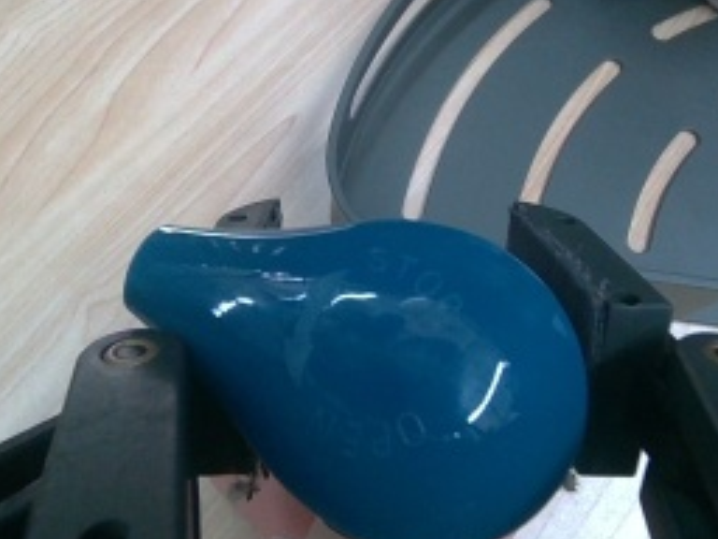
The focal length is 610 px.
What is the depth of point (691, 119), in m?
0.23
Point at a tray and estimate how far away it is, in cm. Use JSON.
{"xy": [525, 96], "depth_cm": 24.1}
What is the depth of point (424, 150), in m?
0.23
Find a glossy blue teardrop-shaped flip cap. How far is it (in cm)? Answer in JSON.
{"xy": [377, 338], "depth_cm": 7.3}
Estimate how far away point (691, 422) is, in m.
0.07
